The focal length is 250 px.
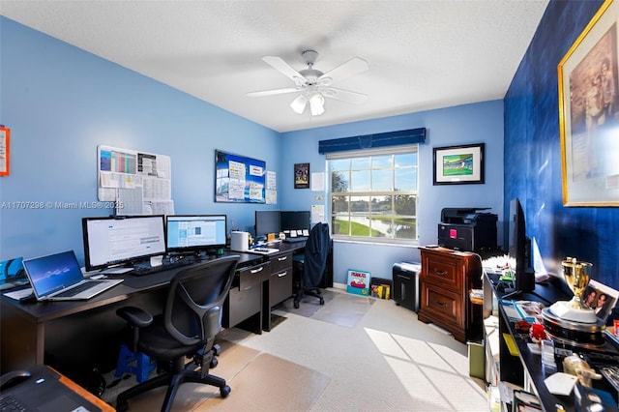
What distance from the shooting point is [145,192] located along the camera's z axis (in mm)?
2434

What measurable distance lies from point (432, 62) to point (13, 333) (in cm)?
340

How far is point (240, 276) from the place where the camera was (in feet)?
7.69

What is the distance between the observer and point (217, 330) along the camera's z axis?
1.67m

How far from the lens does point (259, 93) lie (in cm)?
230

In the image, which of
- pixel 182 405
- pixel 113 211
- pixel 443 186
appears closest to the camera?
pixel 182 405

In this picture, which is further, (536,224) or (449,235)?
(449,235)

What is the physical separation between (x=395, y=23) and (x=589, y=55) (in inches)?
42.7

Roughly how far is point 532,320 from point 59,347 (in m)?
2.86

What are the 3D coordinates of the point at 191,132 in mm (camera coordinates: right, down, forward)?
(-1365, -848, 2926)

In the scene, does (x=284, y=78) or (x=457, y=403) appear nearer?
(x=457, y=403)

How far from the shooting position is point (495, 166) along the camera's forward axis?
9.90ft

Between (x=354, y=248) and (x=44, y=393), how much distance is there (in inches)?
136

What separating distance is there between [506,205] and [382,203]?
4.85ft

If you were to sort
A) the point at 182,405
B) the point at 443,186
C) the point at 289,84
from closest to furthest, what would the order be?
the point at 182,405, the point at 289,84, the point at 443,186

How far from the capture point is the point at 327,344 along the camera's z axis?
2383mm

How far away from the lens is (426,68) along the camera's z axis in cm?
233

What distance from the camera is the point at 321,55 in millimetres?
2109

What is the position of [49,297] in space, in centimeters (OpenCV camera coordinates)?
(-138, 48, 133)

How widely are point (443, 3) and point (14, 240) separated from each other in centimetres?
320

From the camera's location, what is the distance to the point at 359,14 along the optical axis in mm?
1646

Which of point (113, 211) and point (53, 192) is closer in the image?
point (53, 192)

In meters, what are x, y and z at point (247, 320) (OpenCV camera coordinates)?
(-0.67, 1.23, 2.70)
